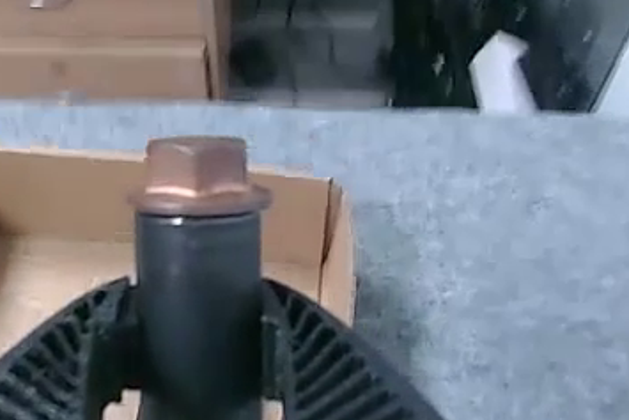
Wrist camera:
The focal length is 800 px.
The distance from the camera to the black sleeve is 11.8 centimetres.
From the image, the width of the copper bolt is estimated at 1.6 centimetres.
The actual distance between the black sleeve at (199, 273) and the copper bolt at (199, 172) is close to 1.5 centimetres.
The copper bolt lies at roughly 11.8 centimetres from the camera.
